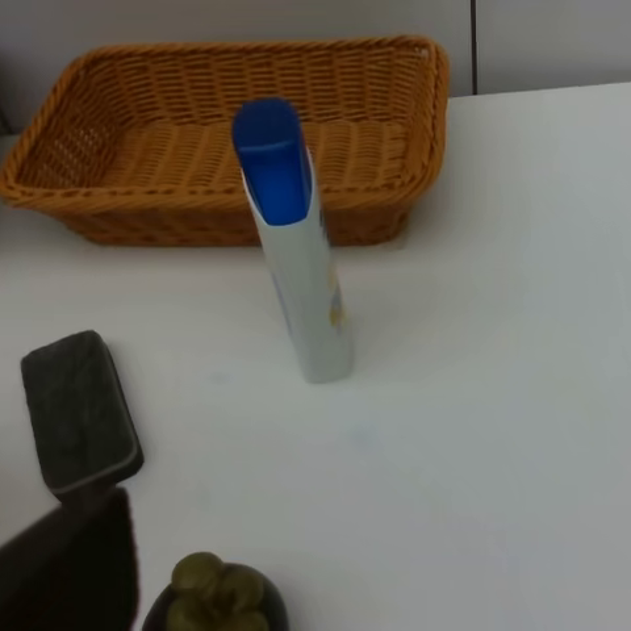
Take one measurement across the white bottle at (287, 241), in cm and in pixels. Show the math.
True size ≈ 3.2 cm
Opposite edges: (263, 248), (325, 232)
Apparent size = √((325 − 263)² + (248 − 232)²) = 64 px
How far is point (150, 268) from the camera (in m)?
0.544
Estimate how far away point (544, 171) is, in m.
0.588
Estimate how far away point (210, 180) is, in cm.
60.5
